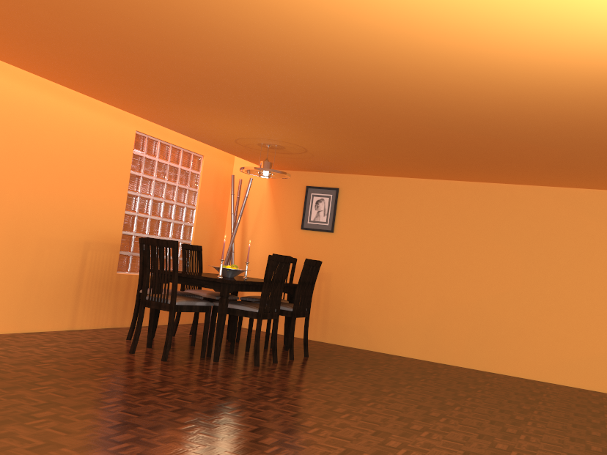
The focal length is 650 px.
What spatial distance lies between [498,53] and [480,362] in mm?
3806

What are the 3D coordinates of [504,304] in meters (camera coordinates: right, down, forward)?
(1.81, 0.69, 5.84)

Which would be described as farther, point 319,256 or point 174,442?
point 319,256

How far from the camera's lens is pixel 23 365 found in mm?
3572

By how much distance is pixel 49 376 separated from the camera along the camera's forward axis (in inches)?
132

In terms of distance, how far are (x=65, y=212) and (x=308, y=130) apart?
1.96 meters

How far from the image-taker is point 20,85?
450 cm

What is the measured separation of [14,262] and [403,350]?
11.5ft

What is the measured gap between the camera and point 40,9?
2.88m

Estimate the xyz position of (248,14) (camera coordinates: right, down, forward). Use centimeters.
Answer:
(-22, -85, 262)

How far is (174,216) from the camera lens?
6265 mm

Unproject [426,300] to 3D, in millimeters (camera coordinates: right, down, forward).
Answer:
(1161, 687, 6134)

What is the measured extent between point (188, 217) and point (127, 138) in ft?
3.96

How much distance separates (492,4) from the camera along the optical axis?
2.25m

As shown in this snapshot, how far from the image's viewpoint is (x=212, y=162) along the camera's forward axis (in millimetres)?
6753

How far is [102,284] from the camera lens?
17.7ft

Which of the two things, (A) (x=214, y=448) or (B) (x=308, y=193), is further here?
(B) (x=308, y=193)

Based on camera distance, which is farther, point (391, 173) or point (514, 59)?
point (391, 173)

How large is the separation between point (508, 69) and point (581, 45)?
407 millimetres

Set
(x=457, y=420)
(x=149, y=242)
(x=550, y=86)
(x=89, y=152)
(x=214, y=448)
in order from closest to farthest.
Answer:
(x=214, y=448) → (x=550, y=86) → (x=457, y=420) → (x=149, y=242) → (x=89, y=152)

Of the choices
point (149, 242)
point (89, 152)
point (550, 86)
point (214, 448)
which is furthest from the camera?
point (89, 152)

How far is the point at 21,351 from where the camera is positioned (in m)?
3.97

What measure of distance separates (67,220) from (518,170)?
3.56 m
